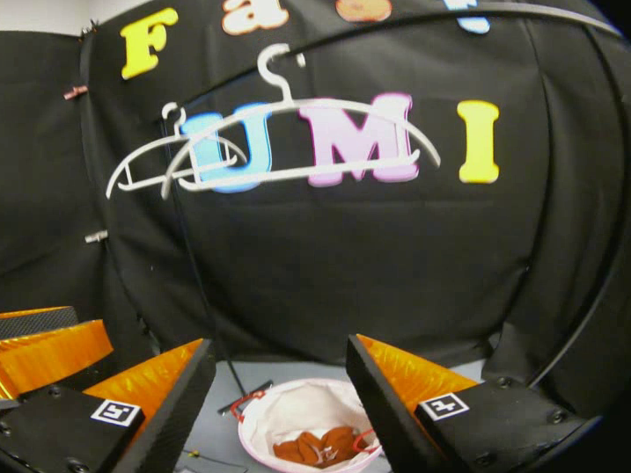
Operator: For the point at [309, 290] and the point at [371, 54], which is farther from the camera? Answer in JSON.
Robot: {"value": "point at [309, 290]"}
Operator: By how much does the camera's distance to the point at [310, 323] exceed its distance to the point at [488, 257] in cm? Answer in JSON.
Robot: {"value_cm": 16.3}
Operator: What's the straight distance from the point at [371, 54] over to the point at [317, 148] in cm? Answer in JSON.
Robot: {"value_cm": 39.8}
